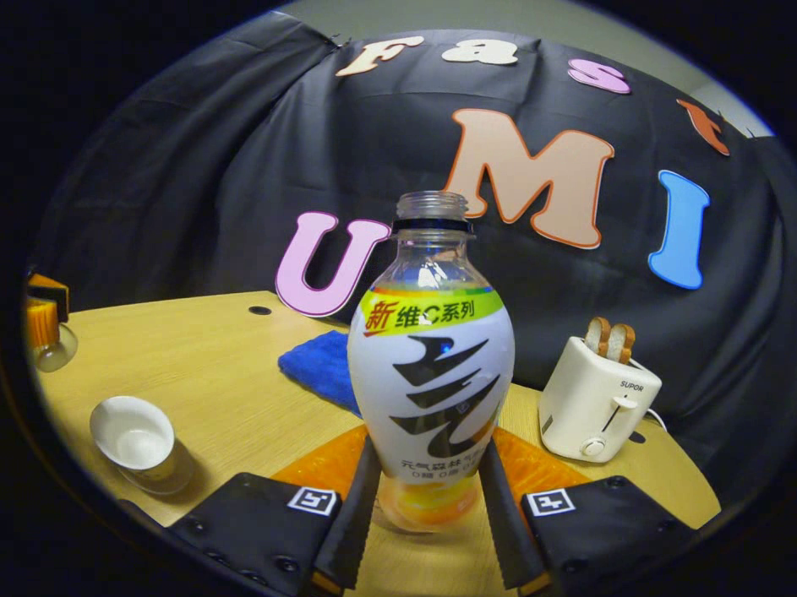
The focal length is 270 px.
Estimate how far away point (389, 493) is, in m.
0.124
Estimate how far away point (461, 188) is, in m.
0.530
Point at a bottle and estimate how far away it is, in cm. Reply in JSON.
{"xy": [430, 343], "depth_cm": 8.3}
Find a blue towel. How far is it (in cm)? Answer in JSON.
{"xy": [314, 366], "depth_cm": 37.0}
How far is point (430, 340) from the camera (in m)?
0.083
